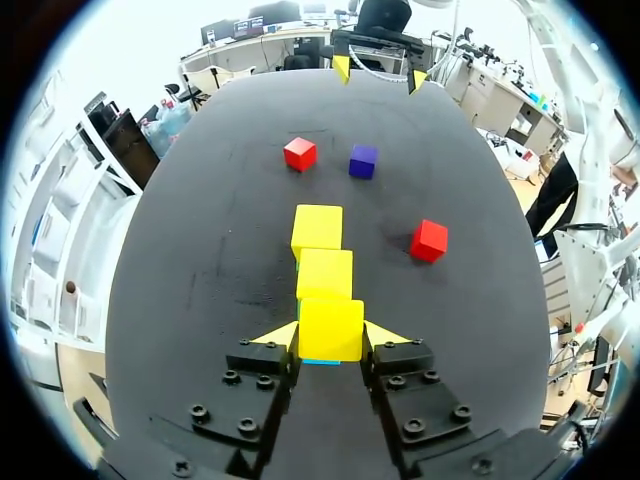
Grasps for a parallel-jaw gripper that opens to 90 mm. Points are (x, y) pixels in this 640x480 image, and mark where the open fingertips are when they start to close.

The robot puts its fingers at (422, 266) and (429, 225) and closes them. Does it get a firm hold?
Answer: Yes

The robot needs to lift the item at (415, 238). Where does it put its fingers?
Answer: [[396, 231], [452, 258]]

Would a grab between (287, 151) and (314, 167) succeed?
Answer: Yes

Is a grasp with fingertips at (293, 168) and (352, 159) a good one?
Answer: No

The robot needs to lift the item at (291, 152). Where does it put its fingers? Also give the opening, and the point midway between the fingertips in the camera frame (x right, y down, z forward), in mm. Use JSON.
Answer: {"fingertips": [[279, 172], [322, 148]], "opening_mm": 74, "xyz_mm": [-38, -116, 269]}

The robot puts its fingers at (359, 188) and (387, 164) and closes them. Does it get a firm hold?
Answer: No

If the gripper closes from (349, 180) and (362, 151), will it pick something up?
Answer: Yes

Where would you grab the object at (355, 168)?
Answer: [[342, 162], [381, 170]]

